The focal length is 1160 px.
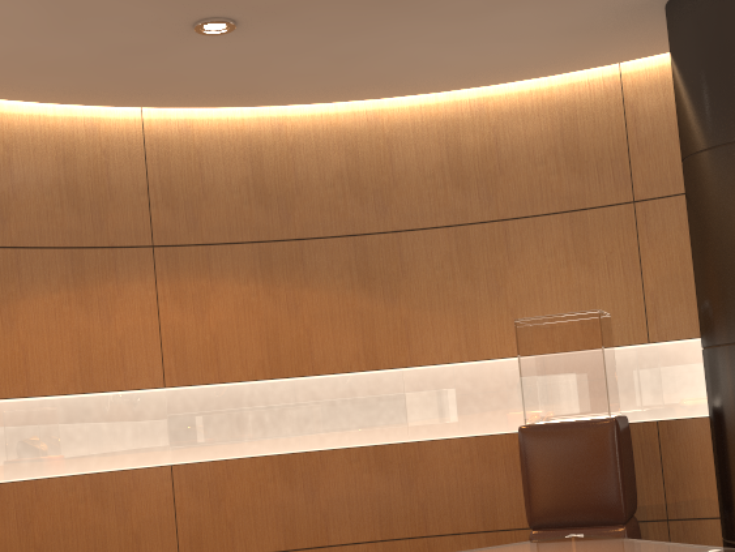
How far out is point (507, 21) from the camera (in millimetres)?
5301

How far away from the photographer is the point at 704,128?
502cm

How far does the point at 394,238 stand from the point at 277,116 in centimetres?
92

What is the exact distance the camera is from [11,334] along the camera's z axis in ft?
18.4

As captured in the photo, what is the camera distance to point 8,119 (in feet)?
19.0

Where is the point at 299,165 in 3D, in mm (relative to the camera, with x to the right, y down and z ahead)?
(-372, -602, 6367)

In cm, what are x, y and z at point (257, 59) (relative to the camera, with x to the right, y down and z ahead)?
(-51, -101, 547)

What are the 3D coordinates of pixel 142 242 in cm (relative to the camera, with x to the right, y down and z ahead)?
(-118, -18, 606)

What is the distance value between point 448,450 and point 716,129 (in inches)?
88.2

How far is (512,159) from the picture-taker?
20.8 feet

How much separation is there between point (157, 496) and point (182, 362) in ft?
2.33

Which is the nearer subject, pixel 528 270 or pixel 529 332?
pixel 529 332

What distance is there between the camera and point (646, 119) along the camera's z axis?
615 cm

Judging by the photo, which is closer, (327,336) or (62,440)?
(62,440)

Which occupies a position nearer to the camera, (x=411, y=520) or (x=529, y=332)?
(x=529, y=332)

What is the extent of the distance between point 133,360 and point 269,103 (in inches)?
60.7

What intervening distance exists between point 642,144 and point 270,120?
198 cm

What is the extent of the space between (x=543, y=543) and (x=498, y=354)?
3.19 m

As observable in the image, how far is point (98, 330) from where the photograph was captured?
5874 millimetres

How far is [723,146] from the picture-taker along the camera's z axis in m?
4.95

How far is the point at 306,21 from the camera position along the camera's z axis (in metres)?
5.03
